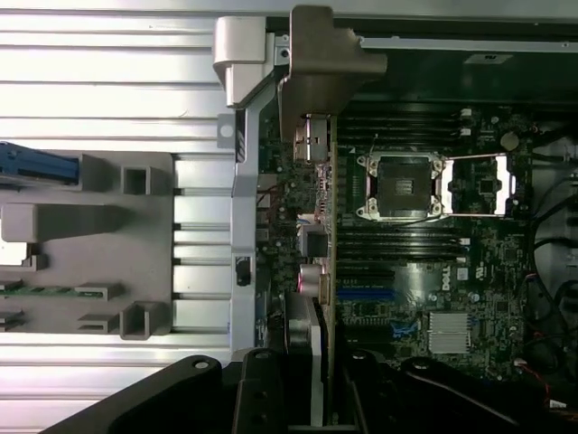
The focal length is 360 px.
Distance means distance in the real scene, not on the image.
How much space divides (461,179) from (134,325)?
38.6 centimetres

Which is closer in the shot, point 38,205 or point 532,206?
point 38,205

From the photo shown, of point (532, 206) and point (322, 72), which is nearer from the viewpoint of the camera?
point (322, 72)

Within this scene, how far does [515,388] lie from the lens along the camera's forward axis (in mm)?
391

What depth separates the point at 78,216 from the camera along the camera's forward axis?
319mm

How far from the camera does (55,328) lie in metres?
0.400

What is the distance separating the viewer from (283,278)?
38.8cm

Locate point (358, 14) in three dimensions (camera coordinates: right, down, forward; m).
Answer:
(0.078, -0.230, 0.394)

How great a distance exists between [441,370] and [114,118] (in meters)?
0.417

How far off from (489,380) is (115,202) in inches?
18.25

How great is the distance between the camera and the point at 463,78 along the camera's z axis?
312mm

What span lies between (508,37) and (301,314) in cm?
23.4

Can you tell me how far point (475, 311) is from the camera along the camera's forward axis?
1.280 feet

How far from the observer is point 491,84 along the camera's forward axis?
32.8 cm

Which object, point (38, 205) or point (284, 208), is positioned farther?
point (284, 208)

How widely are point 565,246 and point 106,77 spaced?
1.825ft

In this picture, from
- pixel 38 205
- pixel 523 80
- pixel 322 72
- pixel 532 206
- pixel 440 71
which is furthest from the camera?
pixel 532 206

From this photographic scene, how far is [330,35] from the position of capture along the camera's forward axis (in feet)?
0.316

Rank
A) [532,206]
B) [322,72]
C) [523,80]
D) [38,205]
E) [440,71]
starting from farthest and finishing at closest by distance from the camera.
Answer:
1. [532,206]
2. [523,80]
3. [440,71]
4. [38,205]
5. [322,72]

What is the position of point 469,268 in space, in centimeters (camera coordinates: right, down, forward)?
(19.9, 5.1, 38.8)

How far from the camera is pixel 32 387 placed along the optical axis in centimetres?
40.8

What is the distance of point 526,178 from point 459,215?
0.088 m

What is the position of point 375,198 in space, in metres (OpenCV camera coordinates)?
(0.094, -0.024, 0.383)
